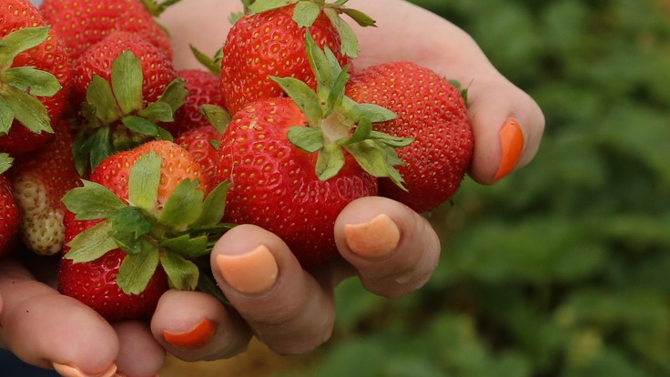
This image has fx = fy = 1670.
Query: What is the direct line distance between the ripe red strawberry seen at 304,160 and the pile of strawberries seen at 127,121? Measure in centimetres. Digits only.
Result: 5.2
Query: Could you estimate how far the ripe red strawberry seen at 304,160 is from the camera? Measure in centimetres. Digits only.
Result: 41.4
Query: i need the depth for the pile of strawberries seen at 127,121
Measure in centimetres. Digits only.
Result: 44.0
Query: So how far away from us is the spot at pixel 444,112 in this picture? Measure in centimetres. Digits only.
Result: 43.0
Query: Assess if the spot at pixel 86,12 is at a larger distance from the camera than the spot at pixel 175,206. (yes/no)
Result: Yes
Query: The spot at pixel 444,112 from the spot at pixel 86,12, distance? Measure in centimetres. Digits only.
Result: 10.6
